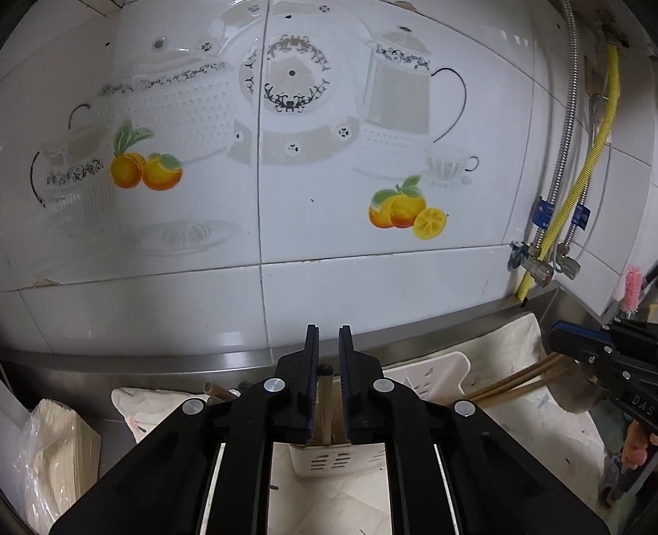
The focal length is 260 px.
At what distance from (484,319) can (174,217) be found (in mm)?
440

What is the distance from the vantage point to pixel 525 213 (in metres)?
0.313

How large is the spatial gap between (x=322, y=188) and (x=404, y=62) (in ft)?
0.454

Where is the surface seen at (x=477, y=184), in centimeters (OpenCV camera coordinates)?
(17.2, -9.6, 26.0)

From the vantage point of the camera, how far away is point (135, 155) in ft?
0.492

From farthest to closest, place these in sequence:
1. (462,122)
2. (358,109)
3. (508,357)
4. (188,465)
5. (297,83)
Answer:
(508,357) > (462,122) > (358,109) > (297,83) > (188,465)

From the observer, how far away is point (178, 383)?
0.238m

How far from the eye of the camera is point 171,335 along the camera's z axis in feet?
0.795

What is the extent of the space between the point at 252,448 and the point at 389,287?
261 mm

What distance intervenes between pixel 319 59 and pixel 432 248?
0.747ft

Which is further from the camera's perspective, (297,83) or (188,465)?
(297,83)

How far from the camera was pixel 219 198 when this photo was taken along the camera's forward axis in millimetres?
192

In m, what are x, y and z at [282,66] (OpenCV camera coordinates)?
(-0.034, -0.148, 0.152)

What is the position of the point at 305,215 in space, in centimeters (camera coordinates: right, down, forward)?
(-2.0, -4.4, 22.3)

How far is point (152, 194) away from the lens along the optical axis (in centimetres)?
17.0

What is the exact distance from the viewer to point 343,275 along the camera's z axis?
0.269 meters

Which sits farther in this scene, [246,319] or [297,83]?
[246,319]

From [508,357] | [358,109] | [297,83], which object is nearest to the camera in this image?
[297,83]

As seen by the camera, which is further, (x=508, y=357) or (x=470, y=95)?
(x=508, y=357)

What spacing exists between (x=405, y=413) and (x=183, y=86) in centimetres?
22.6

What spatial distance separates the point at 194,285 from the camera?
8.80 inches

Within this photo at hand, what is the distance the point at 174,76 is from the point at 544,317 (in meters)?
0.789

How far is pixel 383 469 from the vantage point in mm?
256
